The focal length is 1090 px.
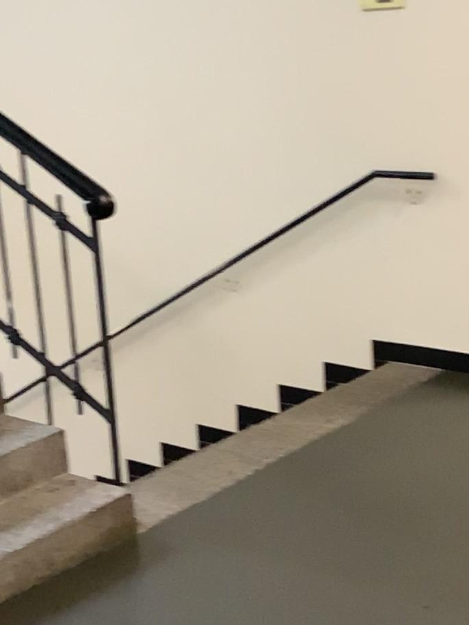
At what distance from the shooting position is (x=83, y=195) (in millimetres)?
3299

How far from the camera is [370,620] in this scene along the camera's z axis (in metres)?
2.80

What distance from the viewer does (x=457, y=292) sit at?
467cm

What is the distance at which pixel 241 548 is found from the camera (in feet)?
10.7

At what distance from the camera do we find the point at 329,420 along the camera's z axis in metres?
4.25

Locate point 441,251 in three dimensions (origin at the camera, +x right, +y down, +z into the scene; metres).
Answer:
(0.90, -0.27, 4.67)

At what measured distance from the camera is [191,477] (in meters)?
3.80

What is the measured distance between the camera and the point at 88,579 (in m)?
3.16

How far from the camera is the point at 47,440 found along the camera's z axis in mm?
3633

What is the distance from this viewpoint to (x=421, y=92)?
14.9ft
